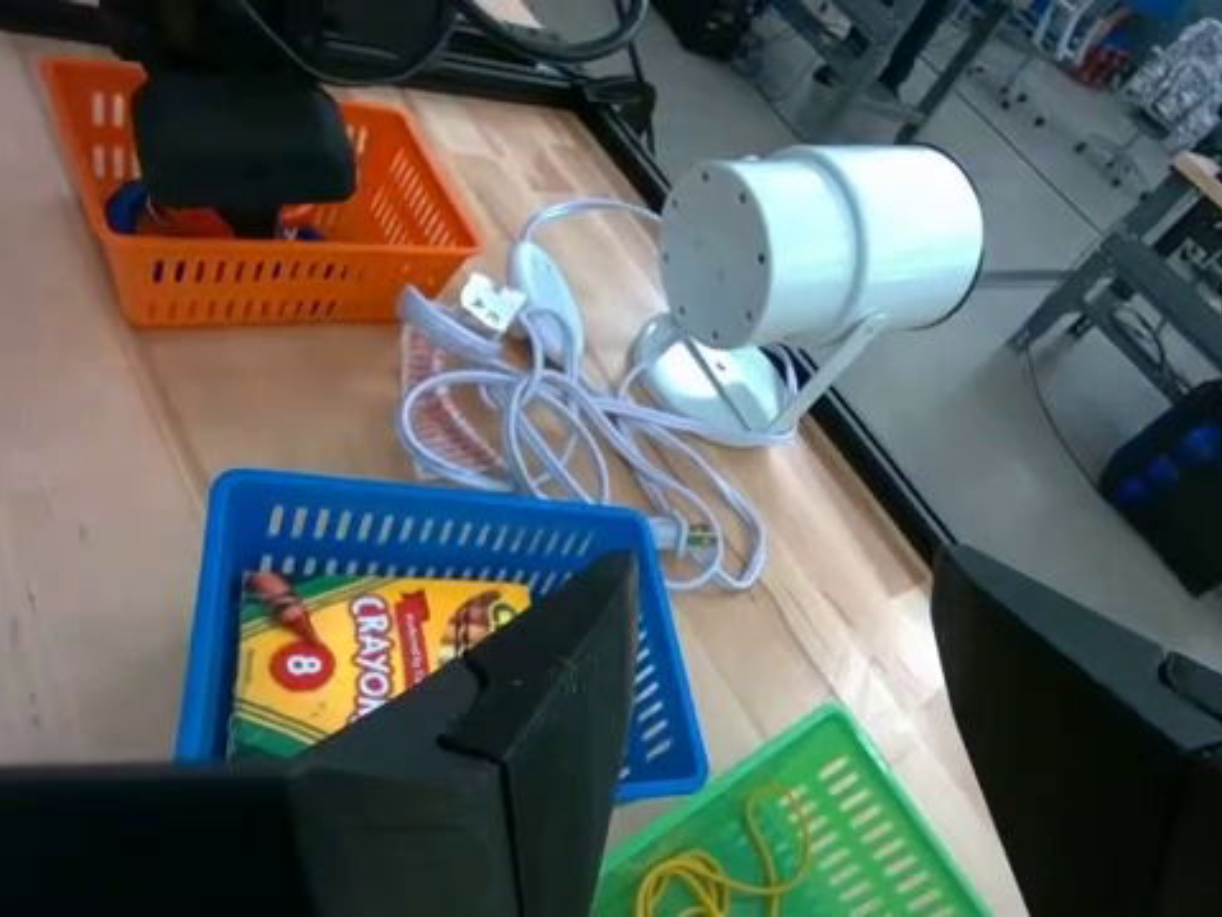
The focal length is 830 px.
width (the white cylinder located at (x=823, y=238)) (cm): 9.5
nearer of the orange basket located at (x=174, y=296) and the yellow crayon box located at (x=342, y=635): yellow crayon box
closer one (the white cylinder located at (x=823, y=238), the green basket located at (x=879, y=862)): green basket
